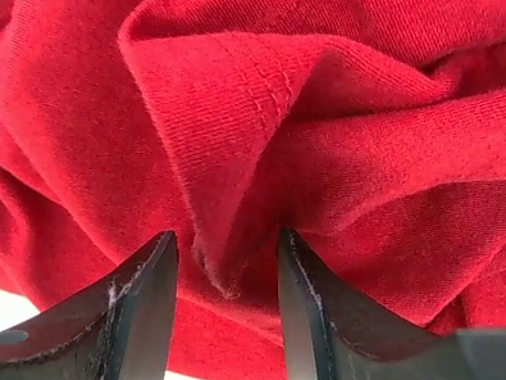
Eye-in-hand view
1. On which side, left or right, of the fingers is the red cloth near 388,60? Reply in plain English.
Relative to the end effector, the red cloth near 388,60 falls on the right.
